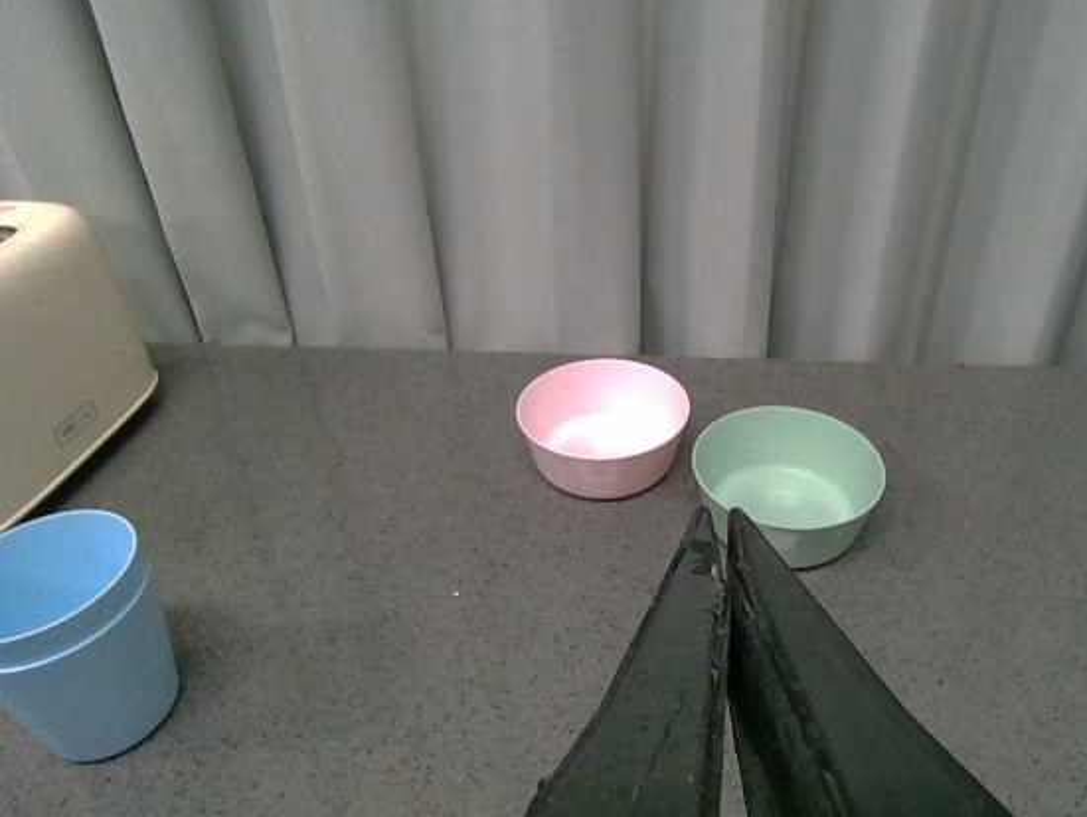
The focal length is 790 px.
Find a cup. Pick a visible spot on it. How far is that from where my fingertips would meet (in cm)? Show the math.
Where the fingertips would meet: at (695, 528), depth ~ 10.0 cm
Cup: at (89, 679), depth ~ 33.9 cm
Ahead = object depth - fingertip depth = 33.9 - 10.0 = 23.9 cm
Right of the fingertips ~ -24.4 cm
Down from the fingertips ~ 12.0 cm
Total distance = sqrt(ahead**2 + right**2 + down**2) = sqrt(23.9**2 + (-24.4)**2 + 12.0**2) = 36.2 cm
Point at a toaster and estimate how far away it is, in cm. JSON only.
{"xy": [76, 372], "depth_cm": 54.1}
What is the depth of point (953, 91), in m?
0.603
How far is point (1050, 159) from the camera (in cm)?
60.5
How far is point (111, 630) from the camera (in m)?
0.339
